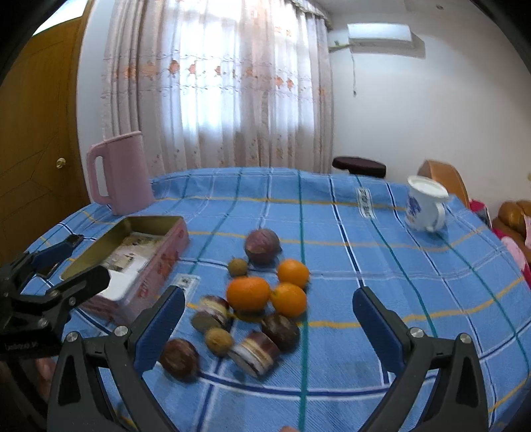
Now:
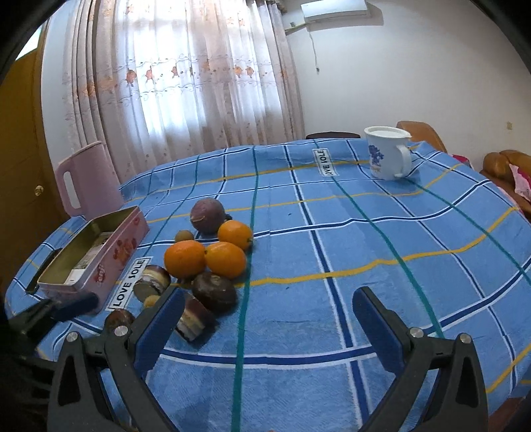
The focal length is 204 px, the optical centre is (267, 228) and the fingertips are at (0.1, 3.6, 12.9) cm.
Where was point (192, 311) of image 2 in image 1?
[265, 350]
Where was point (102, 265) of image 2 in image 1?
[146, 280]
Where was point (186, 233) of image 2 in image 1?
[241, 262]
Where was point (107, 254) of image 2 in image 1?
[152, 269]
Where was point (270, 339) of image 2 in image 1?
[329, 376]
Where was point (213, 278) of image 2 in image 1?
[282, 320]
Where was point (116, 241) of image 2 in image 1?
[161, 255]
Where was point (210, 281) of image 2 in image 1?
[280, 323]
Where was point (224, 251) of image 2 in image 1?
[292, 294]
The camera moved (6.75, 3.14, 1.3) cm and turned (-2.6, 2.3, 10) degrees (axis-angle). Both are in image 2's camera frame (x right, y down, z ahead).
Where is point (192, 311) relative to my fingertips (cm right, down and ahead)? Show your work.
Same point in image 1: (265, 350)
Lens distortion: too large to triangulate
Depth ≈ 13.5 cm
Right of the camera ≈ -5.5 cm
Down from the camera ≈ 6.1 cm
Offset = (right, down, depth) − fingertips = (-5.5, 6.1, 13.5) − (0.1, 3.6, 12.9) = (-5.6, 2.5, 0.6) cm
Between the fingers? no
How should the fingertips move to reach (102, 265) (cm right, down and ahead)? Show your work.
Same point in image 1: (146, 280)
Lens distortion: too large to triangulate
Depth ≈ 19.0 cm
Right of the camera ≈ -20.7 cm
Down from the camera ≈ 4.6 cm
Offset = (right, down, depth) − fingertips = (-20.7, 4.6, 19.0) − (0.1, 3.6, 12.9) = (-20.8, 1.0, 6.1) cm
Between the fingers? no
